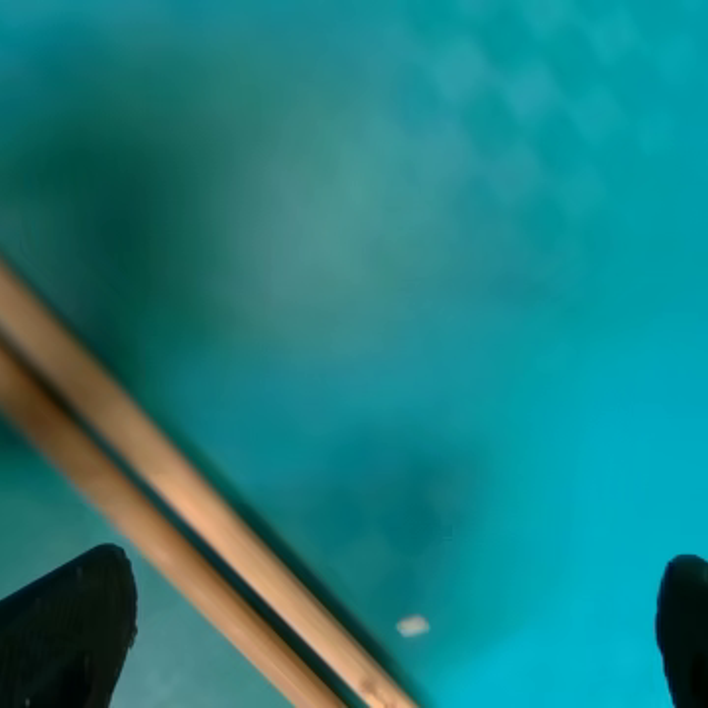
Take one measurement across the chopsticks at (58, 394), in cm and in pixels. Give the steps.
Physical size ≈ 1.8 cm
Edges: (21, 430), (95, 360)
Size in pixels = √((95 − 21)² + (430 − 360)²) = 102 px
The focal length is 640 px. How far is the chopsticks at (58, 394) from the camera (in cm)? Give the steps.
Depth = focal length × physical size ÷ size in pixels = 640 × 1.8 ÷ 102 = 11.3 cm
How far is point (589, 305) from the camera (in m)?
0.154
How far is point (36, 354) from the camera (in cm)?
11.6
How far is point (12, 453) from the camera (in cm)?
11.7
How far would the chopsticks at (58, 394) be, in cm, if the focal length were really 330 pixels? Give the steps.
Depth = focal length × physical size ÷ size in pixels = 330 × 1.8 ÷ 102 = 5.8 cm
